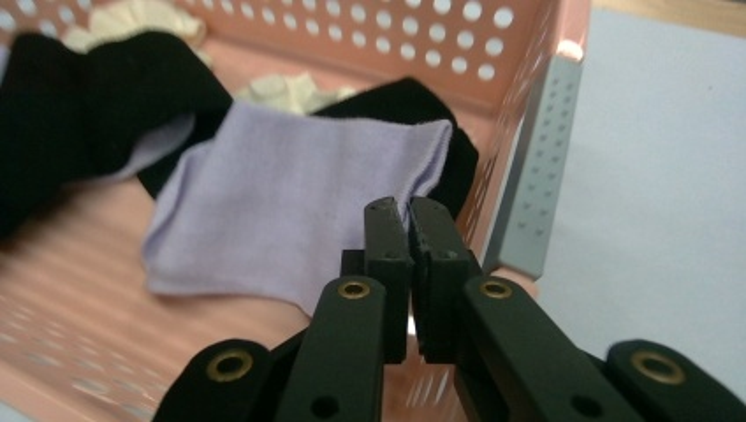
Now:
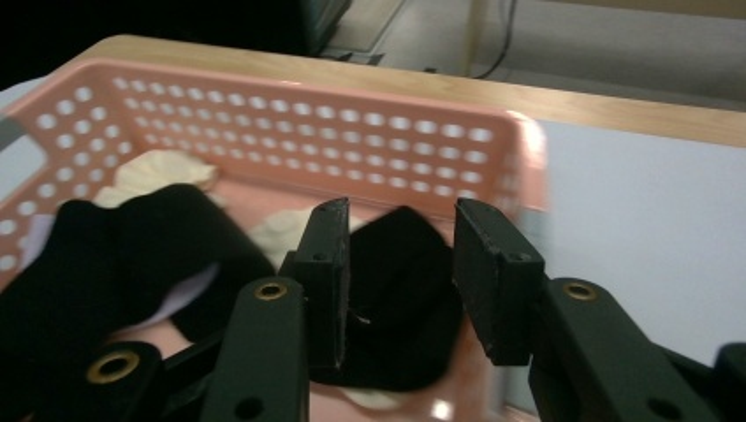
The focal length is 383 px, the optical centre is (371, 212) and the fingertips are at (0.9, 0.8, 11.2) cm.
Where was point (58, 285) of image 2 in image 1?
[17, 124]
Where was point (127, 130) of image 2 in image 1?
out of view
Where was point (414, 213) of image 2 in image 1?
[420, 86]
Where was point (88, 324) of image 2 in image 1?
[48, 168]
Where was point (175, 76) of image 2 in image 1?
out of view
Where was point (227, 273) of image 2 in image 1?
[202, 132]
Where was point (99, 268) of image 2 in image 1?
[63, 111]
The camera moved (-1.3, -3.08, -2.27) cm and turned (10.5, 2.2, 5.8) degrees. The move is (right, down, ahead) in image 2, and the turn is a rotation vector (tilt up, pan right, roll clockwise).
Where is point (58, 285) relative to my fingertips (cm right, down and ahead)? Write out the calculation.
In image 1: (17, 124)
Lens distortion: small
Corrected for the turn = (17, 124) rotated by (-10.5, -2.2, -5.8) degrees = (-9, 231)
Parallax in x = -9 - 58 = -67 px
Pixels from centre = -9 - 371 = -380 px
Depth = (focal length · move right - pixels from centre · move ahead) / parallax = (383 · (-1.3) - (-380) · (-2.27)) / (-67) = (-497.9 - 862.6) / (-67) = -1360.5 / (-67) = 20.3 cm
Right of the camera ≈ -16.8 cm
Down from the camera ≈ 4.0 cm
From the fingertips = (right, down, depth) - fingertips = (-16.8, 4.0, 20.3) - (0.9, 0.8, 11.2) = (-17.7, 3.2, 9.1) cm
Between the fingers? no
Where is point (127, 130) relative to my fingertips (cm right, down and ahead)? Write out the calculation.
In image 1: out of view, so can't triangulate
Depth by eye ≈ 27.8 cm
Right of the camera ≈ -17.9 cm
Down from the camera ≈ -5.9 cm
From the fingertips = (right, down, depth) - fingertips = (-17.9, -5.9, 27.8) - (0.9, 0.8, 11.2) = (-18.8, -6.7, 16.6) cm
Between the fingers? no
